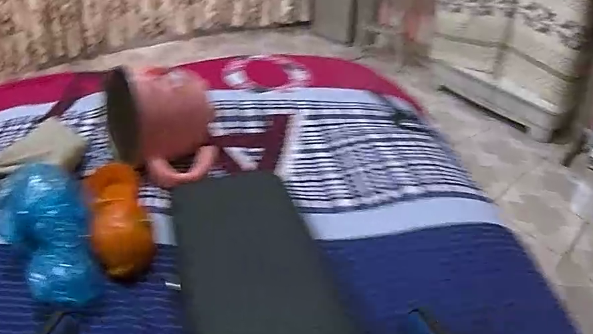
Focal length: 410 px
**Question:** Which half of the photo would a careless crop have to discard to lose the crumpled blue wrapper near column 50, row 225, left or right?
**Answer:** left

**Question:** Using screen coordinates where y increases downward, is the dy needed to move a cursor from the orange wrapper near column 120, row 219 to the tipped pink mug negative or positive?
**Answer:** negative

**Question:** Going from the bottom of the image toward the top, which do you get to later: the tipped pink mug or the orange wrapper near column 120, row 219?
**Answer:** the tipped pink mug

**Question:** After turning the image a quarter turn clockwise, would the crumpled blue wrapper near column 50, row 225 sit above or below the tipped pink mug?
**Answer:** above

**Question:** Which way must the camera pan, left or right, for the tipped pink mug to leave the frame without ever passing the middle?
**Answer:** right

